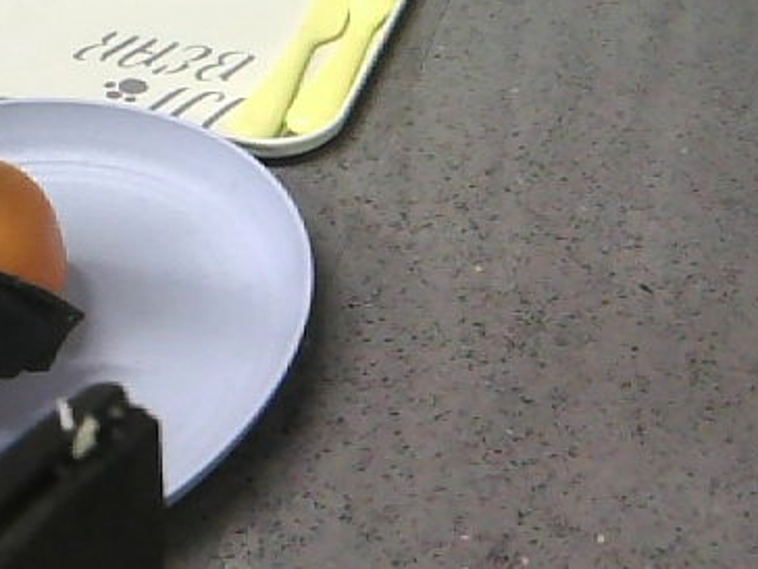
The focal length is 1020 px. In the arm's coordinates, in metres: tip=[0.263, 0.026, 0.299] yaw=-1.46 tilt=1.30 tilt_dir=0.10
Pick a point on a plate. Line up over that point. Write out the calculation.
Plate: at (188, 249)
Where the gripper would land: below the image
Error right in the image ≈ -0.105 m
Error up in the image ≈ 0.231 m
Image right, in the arm's axes = (cos(yaw), sin(yaw)) = (cos(-1.46), sin(-1.46)) = (0.111, -0.994)
Image up, in the arm's axes = (-sin(yaw), cos(yaw)) = (0.994, 0.111)
Move = error right · image right + error up · image up = -0.105 · (0.111, -0.994) + 0.231 · (0.994, 0.111) = (0.218, 0.130) m
New position = tip + move = (0.263, 0.026) + (0.218, 0.130) = (0.481, 0.156) m
Length of the move = √(0.218² + 0.130²) = 0.254 m
Lined up already (within 0.02 m)? 0.254 ≥ 0.02, so no
